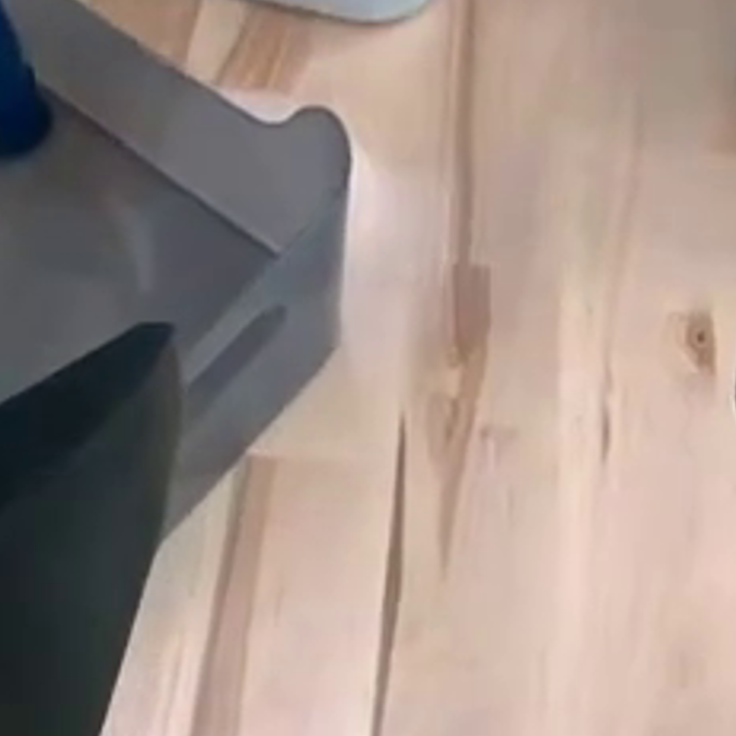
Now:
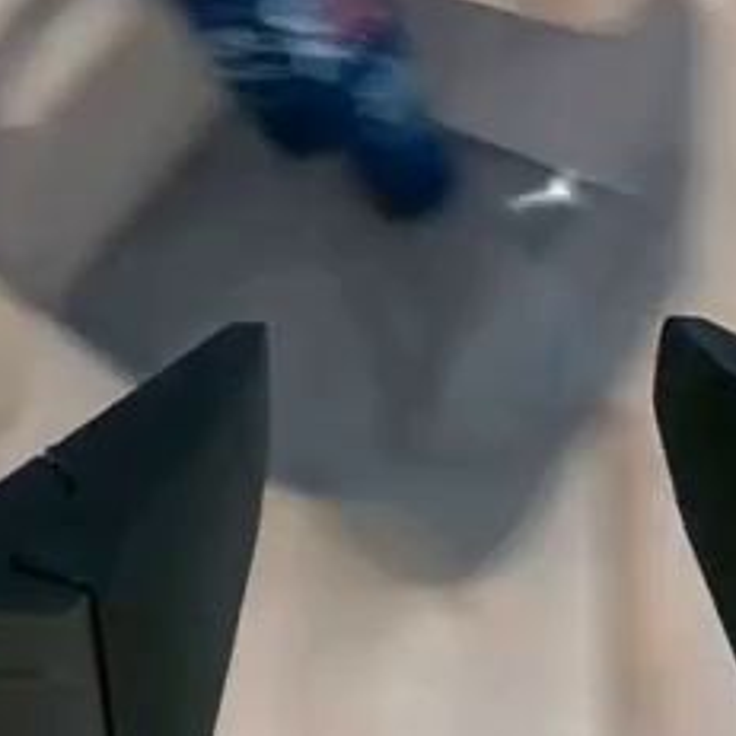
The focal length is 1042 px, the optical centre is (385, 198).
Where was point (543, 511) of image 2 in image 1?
[165, 546]
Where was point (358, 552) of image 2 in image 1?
out of view
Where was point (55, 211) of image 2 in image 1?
out of view
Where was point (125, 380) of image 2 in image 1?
out of view
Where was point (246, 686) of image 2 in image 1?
out of view
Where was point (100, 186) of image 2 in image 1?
out of view
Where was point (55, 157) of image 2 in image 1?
out of view
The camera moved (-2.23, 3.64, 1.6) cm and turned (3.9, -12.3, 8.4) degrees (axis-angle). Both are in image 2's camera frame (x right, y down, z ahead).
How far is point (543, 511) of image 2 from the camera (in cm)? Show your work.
In image 1: (165, 546)
Lens distortion: small
Corrected for the turn = (165, 546) rotated by (-3.9, 12.3, -8.4) degrees = (447, 633)
Disparity in y = 633 - 511 = 122 px
Pixels from centre = 633 - 198 = 435 px
Depth = (focal length · move down - pixels from centre · move ahead) / disparity = (1042 · 3.64 - 435 · 1.6) / 122 = (3792.88 - 696) / 122 = 3096.88 / 122 = 25.4 cm
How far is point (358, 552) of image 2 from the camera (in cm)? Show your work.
In image 1: out of view, so can't triangulate
Estimated depth ≈ 25.8 cm
